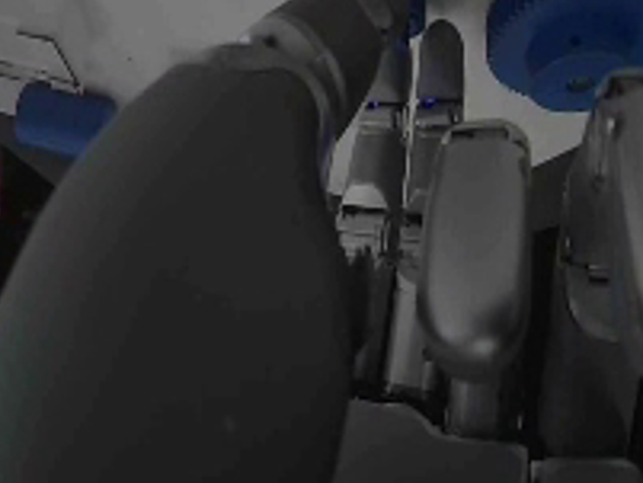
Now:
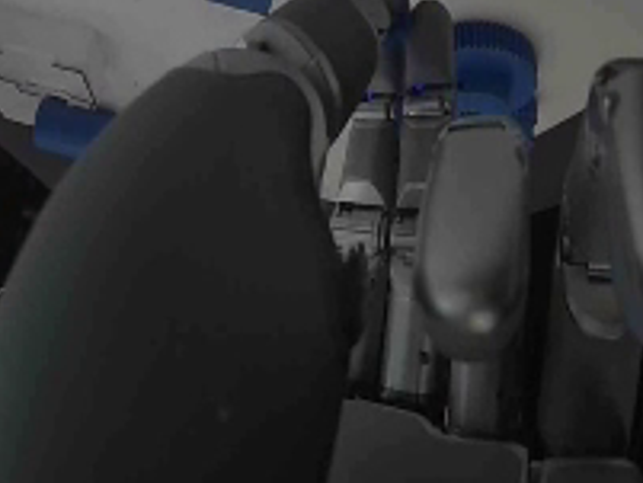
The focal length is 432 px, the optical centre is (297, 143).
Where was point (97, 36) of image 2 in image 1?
out of view
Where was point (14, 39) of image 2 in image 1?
out of view
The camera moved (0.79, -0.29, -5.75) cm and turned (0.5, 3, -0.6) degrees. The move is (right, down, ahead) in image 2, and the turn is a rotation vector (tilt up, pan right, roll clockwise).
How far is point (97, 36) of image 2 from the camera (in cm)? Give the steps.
Match in image 1: out of view, so can't triangulate
Depth by eye: about 21.2 cm
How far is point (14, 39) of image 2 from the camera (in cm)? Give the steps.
Match in image 1: out of view, so can't triangulate
Depth by eye: about 19.6 cm
